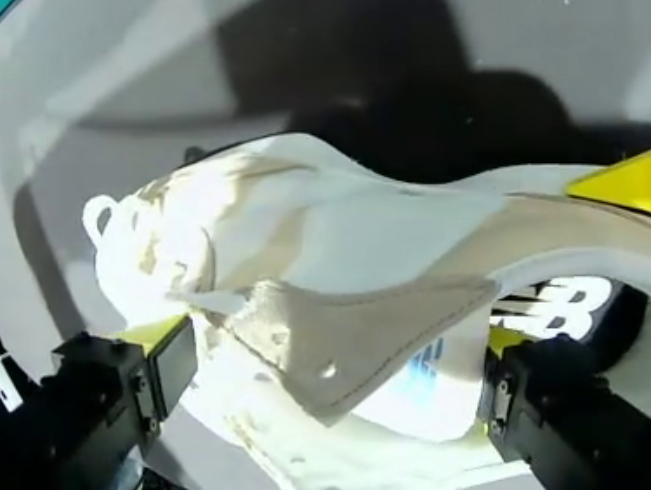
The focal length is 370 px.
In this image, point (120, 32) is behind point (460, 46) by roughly 6.1 centimetres.
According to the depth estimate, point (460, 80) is 13.6 centimetres from the camera.
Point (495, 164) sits 14.3 centimetres from the camera.
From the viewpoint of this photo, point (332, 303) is 8.5 centimetres away.
